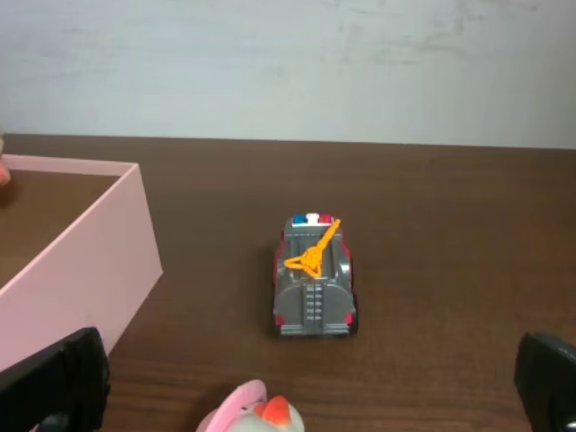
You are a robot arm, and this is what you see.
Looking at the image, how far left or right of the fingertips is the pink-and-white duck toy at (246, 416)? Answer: left: 0.036 meters
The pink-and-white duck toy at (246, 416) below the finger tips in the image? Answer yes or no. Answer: yes
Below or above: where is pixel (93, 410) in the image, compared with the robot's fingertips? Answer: below
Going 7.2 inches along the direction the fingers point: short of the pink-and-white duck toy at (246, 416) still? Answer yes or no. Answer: no
